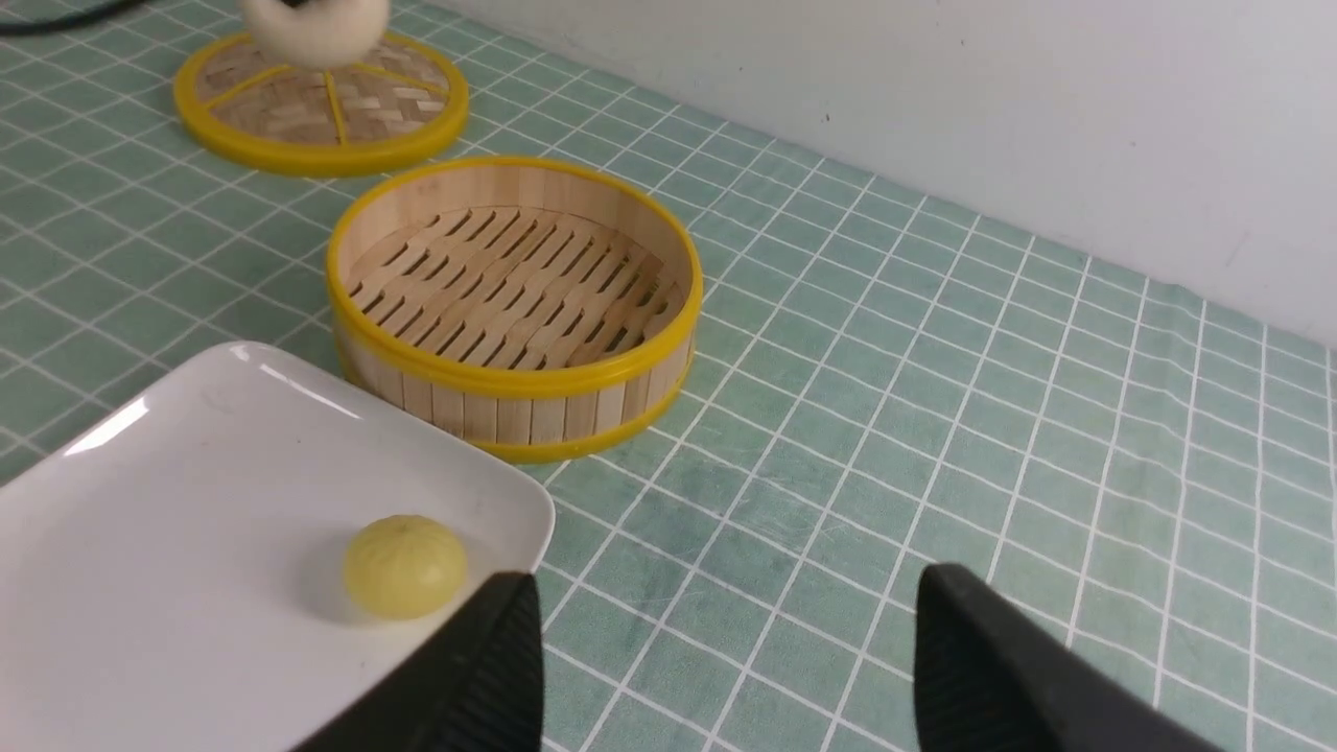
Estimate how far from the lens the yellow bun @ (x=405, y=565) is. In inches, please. 17.3 inches
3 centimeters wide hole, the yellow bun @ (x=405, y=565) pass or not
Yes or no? No
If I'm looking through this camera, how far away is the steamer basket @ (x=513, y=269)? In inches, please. 25.0 inches
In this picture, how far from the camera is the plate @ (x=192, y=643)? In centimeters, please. 43.5 centimeters
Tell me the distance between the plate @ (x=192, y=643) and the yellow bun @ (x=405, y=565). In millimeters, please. 102 millimeters
